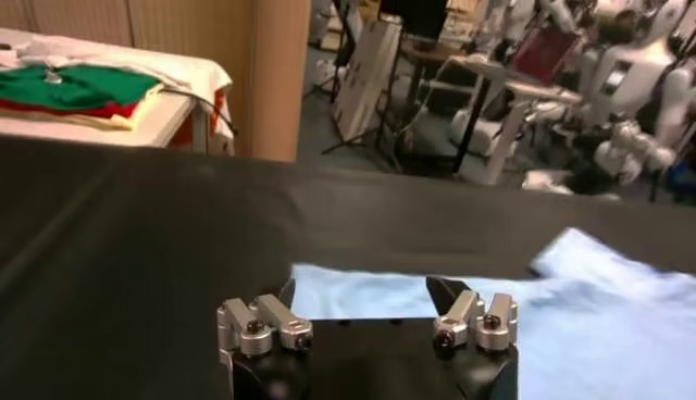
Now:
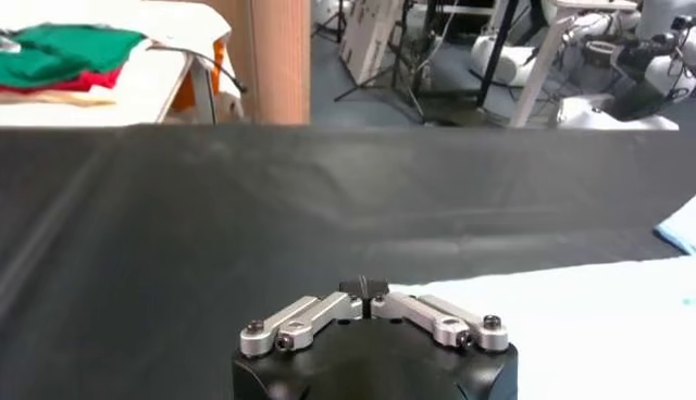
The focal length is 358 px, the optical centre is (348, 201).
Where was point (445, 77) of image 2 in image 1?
[426, 143]
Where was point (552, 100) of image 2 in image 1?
[521, 172]
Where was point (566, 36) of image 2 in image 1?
[528, 117]
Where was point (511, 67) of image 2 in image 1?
[485, 140]
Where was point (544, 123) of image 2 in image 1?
[512, 192]
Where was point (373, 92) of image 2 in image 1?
[358, 149]
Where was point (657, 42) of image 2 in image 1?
[595, 130]
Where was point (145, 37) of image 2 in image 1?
[159, 82]
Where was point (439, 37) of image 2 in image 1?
[424, 107]
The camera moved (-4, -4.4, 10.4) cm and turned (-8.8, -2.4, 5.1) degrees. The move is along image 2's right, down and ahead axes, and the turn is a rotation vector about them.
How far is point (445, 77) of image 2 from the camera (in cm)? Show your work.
Match in image 1: (426, 143)
Lens distortion: small
With the camera's turn undone = (426, 143) rotated by (8.8, 2.4, -5.1) degrees = (437, 76)
Disparity in x = 437 − 445 = -8 px, too small to triangulate
Estimated depth ≈ 276.8 cm
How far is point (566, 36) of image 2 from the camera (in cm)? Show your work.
Match in image 1: (528, 117)
Lens distortion: small
With the camera's turn undone = (528, 117) rotated by (8.8, 2.4, -5.1) degrees = (546, 36)
Disparity in x = 546 − 566 = -20 px
Pixels from centre = 546 − 348 = 198 px
Depth = (focal length × move right − pixels from centre × move ahead) / disparity = (358 × (-4) − 198 × 10.4) / (-20) = (-1432 − 2059.2) / (-20) = -3491.2 / (-20) = 174.6 cm
